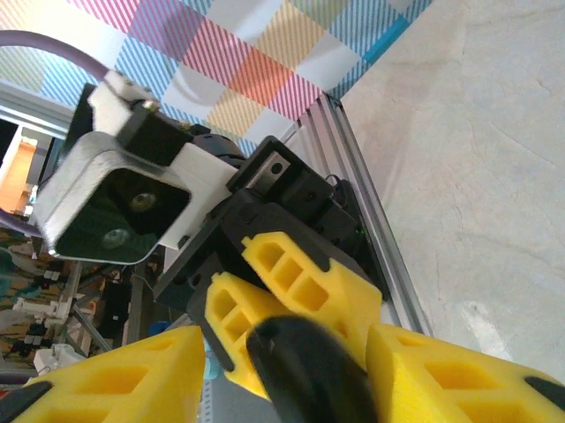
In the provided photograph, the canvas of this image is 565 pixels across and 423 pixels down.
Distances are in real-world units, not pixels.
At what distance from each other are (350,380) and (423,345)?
0.020 meters

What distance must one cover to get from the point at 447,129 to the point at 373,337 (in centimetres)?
40.0

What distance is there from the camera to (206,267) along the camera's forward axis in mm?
154

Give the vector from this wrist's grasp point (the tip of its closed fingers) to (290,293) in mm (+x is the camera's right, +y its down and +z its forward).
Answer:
(3, -5, 34)

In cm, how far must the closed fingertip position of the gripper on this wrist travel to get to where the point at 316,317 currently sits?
3.1

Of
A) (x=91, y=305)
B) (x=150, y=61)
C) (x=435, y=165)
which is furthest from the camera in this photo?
(x=91, y=305)

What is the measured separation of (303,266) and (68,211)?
0.082m

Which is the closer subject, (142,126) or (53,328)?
(142,126)

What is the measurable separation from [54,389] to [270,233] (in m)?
0.089

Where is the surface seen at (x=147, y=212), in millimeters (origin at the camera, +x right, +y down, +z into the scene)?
(-50, 0, 132)

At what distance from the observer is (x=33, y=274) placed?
3.208 meters

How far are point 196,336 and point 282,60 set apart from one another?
588 millimetres

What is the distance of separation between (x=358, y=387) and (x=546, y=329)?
0.295 m

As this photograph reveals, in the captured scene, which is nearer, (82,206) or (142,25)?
(82,206)

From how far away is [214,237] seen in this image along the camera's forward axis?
6.30 inches

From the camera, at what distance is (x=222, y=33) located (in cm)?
54.5

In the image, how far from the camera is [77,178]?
0.113 meters

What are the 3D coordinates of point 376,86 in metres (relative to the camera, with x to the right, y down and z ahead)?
(0.154, -0.198, 0.541)

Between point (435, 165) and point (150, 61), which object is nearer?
point (435, 165)

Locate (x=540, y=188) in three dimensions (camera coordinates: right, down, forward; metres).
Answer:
(0.244, -0.023, 0.320)

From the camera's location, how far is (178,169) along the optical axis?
152 mm

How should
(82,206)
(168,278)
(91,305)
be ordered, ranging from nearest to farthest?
1. (82,206)
2. (168,278)
3. (91,305)

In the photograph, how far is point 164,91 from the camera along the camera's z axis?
1.998ft

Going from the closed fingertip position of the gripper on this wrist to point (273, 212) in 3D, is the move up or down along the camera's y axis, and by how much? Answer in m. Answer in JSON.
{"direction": "up", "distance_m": 0.035}

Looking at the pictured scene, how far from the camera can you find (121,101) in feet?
0.427

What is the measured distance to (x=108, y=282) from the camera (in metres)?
3.346

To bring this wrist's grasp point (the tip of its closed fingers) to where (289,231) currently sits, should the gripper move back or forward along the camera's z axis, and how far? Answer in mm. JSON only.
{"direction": "forward", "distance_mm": 43}
